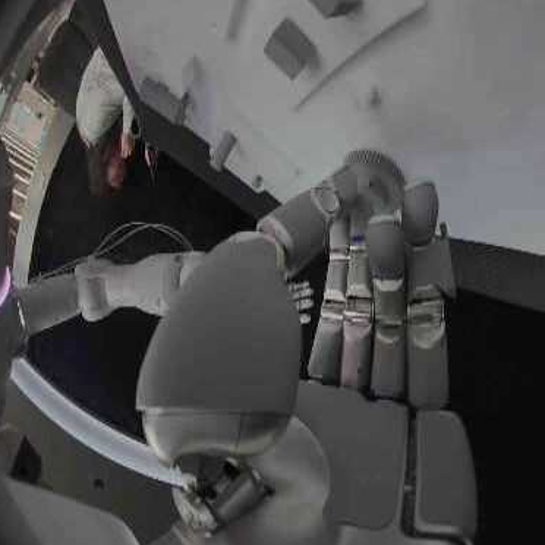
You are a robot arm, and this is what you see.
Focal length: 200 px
[request] What's the distance from my viewpoint to the spot at pixel (271, 156) in m? Number only.
[reply] 0.212
[request] Check if the spot at pixel (144, 271) is closer to camera than the spot at pixel (274, 183).
[reply] No
[request] More than 0.099 metres between the camera and the spot at pixel (293, 125)?
[reply] Yes
[request] Determine whether the spot at pixel (251, 49) is located at a distance greater than 0.05 metres from the camera.
[reply] Yes
[request] distance from camera to the spot at pixel (189, 138) in m? Number only.
[reply] 0.336
[request] Between the spot at pixel (274, 183) and the spot at pixel (232, 69), how far is it in m? Number only.
[reply] 0.154
[request] Camera distance of the spot at pixel (232, 69) in m? Number only.
[reply] 0.131
